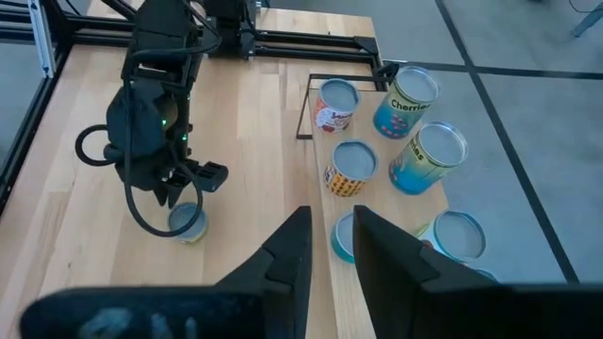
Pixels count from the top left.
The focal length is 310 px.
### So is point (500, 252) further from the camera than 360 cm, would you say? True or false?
false

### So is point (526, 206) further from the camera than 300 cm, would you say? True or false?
false

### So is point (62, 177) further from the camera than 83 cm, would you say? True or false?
false

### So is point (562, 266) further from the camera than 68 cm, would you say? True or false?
true

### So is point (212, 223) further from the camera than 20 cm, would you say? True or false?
true

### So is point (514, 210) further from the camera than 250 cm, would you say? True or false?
false

